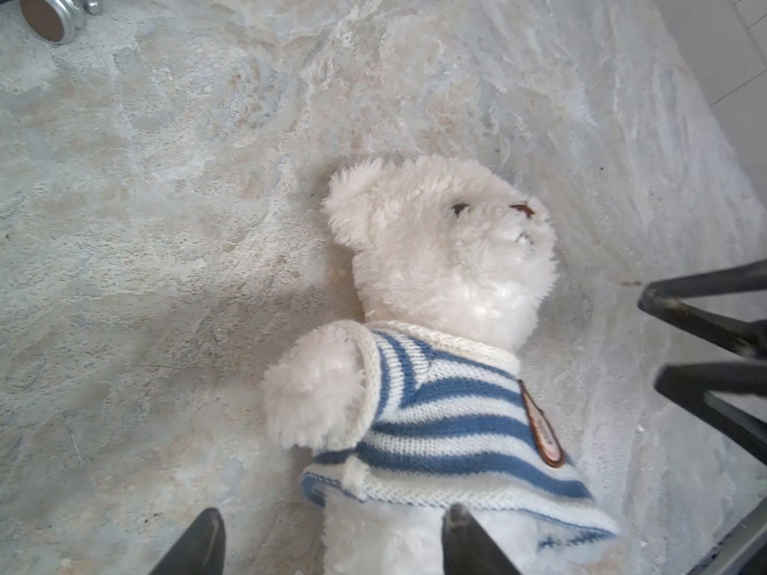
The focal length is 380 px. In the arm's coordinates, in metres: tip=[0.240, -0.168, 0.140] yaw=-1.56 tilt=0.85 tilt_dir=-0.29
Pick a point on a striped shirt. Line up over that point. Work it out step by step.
Striped shirt: pixel (445, 449)
Going straight down, the gripper lands at: (250, 485)
Error right in the image: about 0.069 m
Error up in the image: about 0.016 m
Image right, in the arm's axes = (cos(yaw), sin(yaw)) = (cos(-1.56), sin(-1.56)) = (0.011, -1.000)
Image up, in the arm's axes = (-sin(yaw), cos(yaw)) = (1.000, 0.011)
Move = error right * image right + error up * image up = 0.069 * (0.011, -1.000) + 0.016 * (1.000, 0.011) = (0.017, -0.069) m
New position = tip + move = (0.240, -0.168) + (0.017, -0.069) = (0.257, -0.237) m
Length of the move = sqrt(0.017^2 + (-0.069)^2) = 0.071 m
Lined up already (within 0.02 m)? 0.071 >= 0.02, so no
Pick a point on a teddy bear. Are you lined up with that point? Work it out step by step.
Teddy bear: pixel (406, 401)
Going straight down, the gripper lands at: (250, 485)
Error right in the image: about 0.055 m
Error up in the image: about 0.035 m
Image right, in the arm's axes = (cos(yaw), sin(yaw)) = (cos(-1.56), sin(-1.56)) = (0.011, -1.000)
Image up, in the arm's axes = (-sin(yaw), cos(yaw)) = (1.000, 0.011)
Move = error right * image right + error up * image up = 0.055 * (0.011, -1.000) + 0.035 * (1.000, 0.011) = (0.036, -0.055) m
New position = tip + move = (0.240, -0.168) + (0.036, -0.055) = (0.276, -0.223) m
Length of the move = sqrt(0.036^2 + (-0.055)^2) = 0.066 m
Lined up (within 0.02 m)? 0.066 >= 0.02, so no
